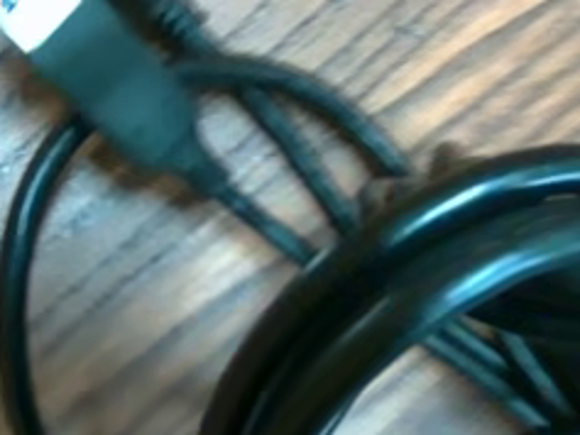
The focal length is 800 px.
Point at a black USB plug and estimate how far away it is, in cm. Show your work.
Pixel: (81, 50)
Opposite edges: (69, 100), (135, 34)
Apparent size = sqrt((135 - 69)**2 + (100 - 34)**2) = 93 px
Real size ~ 1.3 cm
Distance = focal length * real size / apparent size = 800 * 1.3 / 93 = 11.2 cm
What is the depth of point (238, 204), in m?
0.144
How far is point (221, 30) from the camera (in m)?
0.146
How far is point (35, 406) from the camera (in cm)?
13.7
